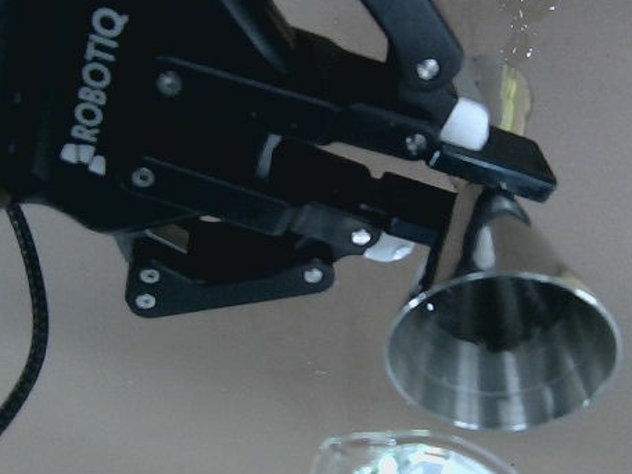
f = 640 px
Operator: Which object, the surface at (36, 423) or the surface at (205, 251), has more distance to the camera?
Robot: The surface at (36, 423) is the more distant one.
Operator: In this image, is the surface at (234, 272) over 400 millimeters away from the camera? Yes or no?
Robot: No.
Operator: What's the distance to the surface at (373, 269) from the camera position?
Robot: The depth is 458 millimeters.
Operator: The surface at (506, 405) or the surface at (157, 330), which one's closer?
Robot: The surface at (506, 405) is the nearer one.
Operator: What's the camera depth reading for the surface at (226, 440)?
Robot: That's 579 millimeters.
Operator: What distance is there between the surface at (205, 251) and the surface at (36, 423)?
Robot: It's about 529 millimeters.
